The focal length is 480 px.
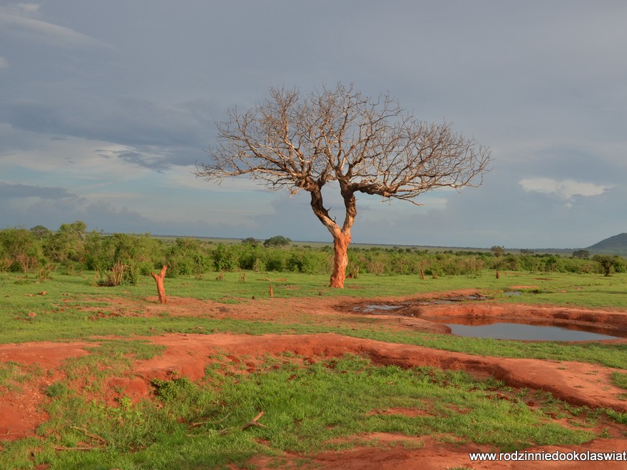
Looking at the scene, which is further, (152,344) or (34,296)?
(34,296)

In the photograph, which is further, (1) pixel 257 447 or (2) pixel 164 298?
(2) pixel 164 298

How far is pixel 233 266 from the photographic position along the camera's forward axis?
35561 mm

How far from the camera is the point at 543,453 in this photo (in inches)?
206

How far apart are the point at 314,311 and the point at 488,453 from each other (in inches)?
527

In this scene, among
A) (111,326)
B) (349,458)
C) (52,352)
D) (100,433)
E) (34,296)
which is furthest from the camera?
(34,296)

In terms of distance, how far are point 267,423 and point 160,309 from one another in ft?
33.8

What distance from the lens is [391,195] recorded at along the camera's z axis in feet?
79.8

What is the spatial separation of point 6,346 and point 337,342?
22.4 feet

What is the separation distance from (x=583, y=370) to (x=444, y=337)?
157 inches

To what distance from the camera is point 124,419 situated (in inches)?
291

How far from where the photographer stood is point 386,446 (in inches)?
231

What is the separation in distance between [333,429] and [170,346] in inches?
177

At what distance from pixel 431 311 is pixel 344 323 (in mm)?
4943

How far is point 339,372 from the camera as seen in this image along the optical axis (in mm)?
9691

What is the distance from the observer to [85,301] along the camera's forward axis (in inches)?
632

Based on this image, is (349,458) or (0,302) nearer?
(349,458)

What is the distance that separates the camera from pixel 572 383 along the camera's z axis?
343 inches

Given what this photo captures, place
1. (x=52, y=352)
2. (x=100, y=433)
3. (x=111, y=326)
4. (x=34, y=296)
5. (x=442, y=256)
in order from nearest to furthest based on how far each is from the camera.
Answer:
(x=100, y=433)
(x=52, y=352)
(x=111, y=326)
(x=34, y=296)
(x=442, y=256)

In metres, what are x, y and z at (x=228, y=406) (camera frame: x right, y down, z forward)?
(-1.44, 2.91, 8.12)

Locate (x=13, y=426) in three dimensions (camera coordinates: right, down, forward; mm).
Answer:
(-4057, 2583, 6396)

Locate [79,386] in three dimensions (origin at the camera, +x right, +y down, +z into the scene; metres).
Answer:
(-3.78, 2.44, 7.67)

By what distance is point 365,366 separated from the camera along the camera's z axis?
396 inches
